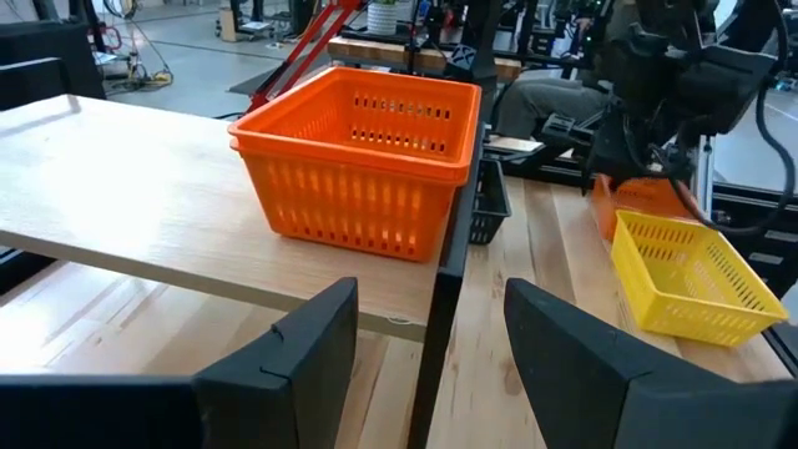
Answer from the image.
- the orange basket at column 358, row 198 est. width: 11 centimetres
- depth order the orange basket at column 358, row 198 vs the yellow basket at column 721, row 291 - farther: the yellow basket
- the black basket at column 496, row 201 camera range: 52 centimetres
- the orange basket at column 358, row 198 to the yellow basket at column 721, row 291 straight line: 43 centimetres
